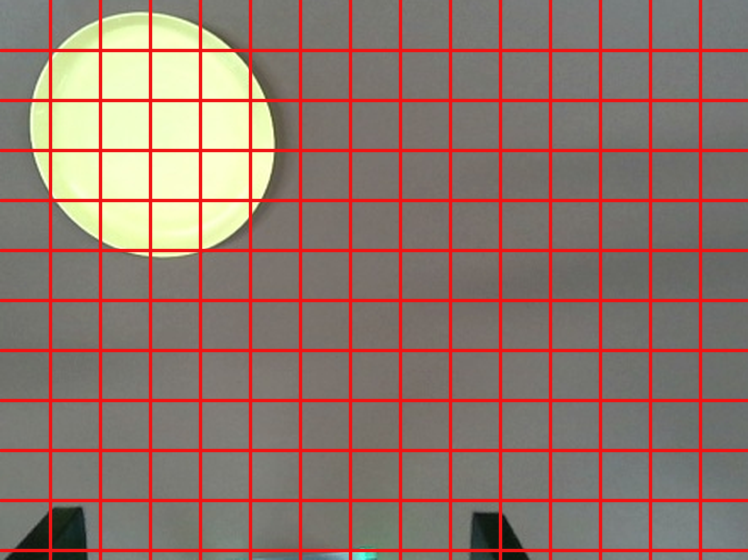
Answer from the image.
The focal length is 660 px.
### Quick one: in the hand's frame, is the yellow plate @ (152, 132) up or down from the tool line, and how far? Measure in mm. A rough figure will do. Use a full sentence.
On the wrist cam picture, the yellow plate @ (152, 132) is away from where the fingers aim, vertically, by 142 millimetres up.

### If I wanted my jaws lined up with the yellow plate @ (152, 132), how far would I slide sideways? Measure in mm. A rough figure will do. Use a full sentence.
Relative to the jaws, the side-to-side position of the yellow plate @ (152, 132) is 122 millimetres left.

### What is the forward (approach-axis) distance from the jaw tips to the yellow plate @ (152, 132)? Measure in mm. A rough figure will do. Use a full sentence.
The axial distance from the jaws to the yellow plate @ (152, 132) is 361 millimetres.

